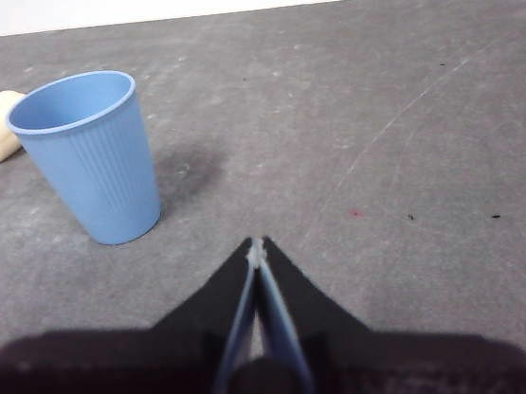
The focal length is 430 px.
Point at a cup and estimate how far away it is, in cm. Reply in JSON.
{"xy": [78, 126], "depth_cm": 25.1}
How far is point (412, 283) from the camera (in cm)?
24.6
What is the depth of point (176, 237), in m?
0.309
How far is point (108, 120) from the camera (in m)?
0.262
